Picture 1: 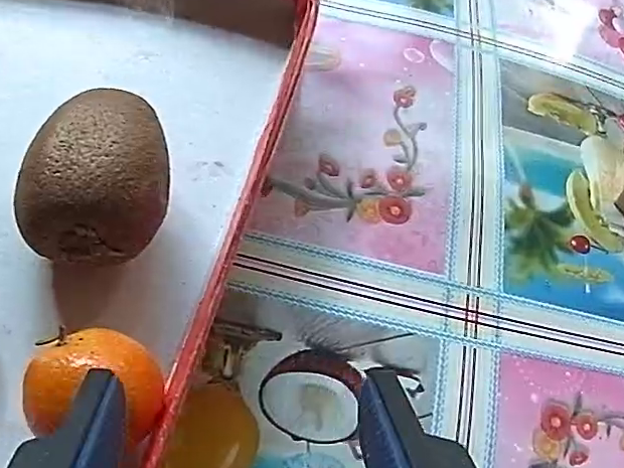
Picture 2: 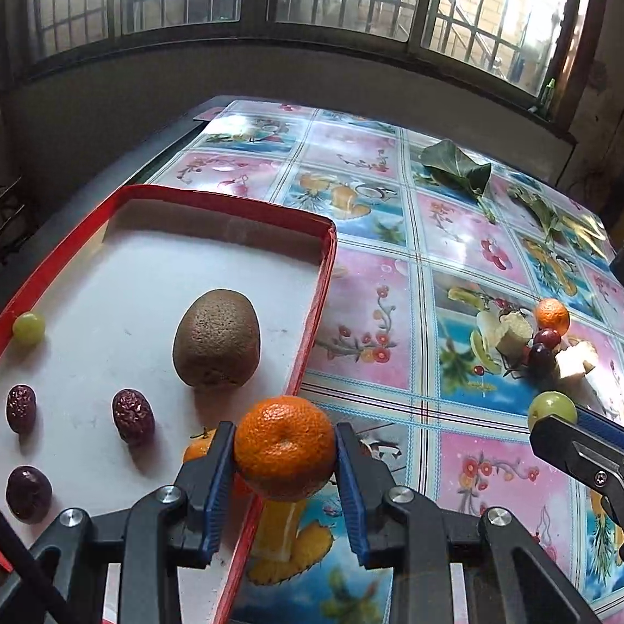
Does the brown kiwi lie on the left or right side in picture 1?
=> left
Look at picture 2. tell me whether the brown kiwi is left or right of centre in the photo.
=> left
